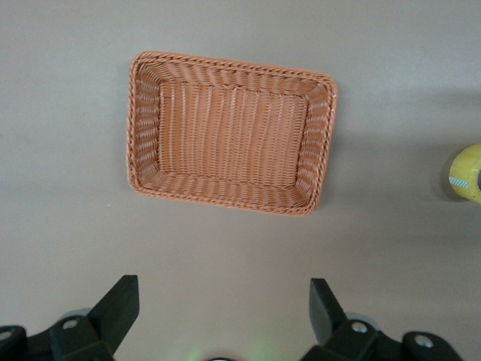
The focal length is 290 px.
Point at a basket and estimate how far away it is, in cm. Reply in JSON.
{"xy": [143, 120], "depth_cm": 51.6}
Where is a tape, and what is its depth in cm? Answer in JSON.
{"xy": [467, 174], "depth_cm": 51.2}
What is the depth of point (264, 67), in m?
0.463
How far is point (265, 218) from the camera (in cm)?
58.7
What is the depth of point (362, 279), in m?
0.610
